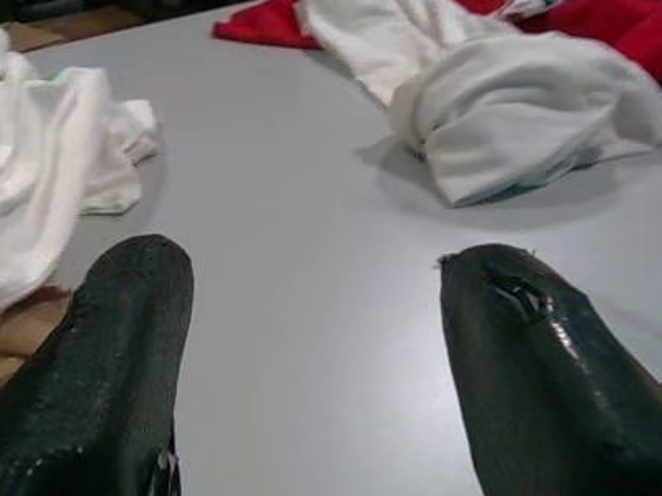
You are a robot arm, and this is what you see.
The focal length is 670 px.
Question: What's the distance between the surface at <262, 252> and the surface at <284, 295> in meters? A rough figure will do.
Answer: 0.04 meters.

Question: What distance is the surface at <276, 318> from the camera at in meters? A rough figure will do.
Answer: 0.30 meters.

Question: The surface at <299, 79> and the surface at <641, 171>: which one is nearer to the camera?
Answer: The surface at <641, 171>.

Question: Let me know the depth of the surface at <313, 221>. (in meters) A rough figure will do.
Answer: 0.38 meters.

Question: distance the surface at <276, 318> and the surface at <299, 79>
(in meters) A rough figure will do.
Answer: 0.36 meters.

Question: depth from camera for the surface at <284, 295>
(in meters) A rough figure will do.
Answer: 0.32 meters.

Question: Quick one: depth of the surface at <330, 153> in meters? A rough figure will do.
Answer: 0.46 meters.

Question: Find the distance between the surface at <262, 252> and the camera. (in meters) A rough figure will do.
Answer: 0.35 meters.

